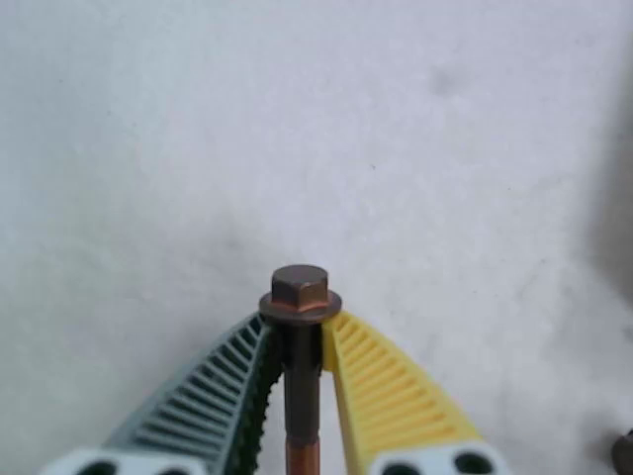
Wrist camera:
Operator: Say which is more distant from the camera: the spot at pixel [545, 171] or the bolt at [300, 298].
Robot: The spot at pixel [545, 171]
Operator: Can you tell how far the spot at pixel [165, 365] is from the camera? I need it in centimeters.
Robot: About 15.6 cm
Operator: In terms of distance from the camera, does the spot at pixel [597, 362] exceed the spot at pixel [564, 113]?
Robot: No
Operator: distance from camera to the spot at pixel [344, 71]? I need it in centimeters.
Robot: About 19.8 cm
Operator: What distance separates the spot at pixel [124, 16] from the camera? I need it in centimeters.
Robot: About 19.4 cm
